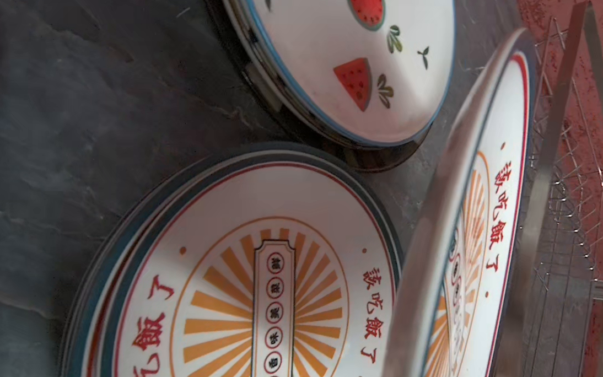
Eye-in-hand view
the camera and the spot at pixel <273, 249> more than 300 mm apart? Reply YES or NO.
NO
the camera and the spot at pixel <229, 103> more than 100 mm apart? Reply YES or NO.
YES
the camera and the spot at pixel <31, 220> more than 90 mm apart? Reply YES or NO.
YES
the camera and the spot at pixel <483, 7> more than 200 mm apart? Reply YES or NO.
YES
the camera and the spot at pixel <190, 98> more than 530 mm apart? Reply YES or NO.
NO
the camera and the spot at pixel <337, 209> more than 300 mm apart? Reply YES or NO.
NO
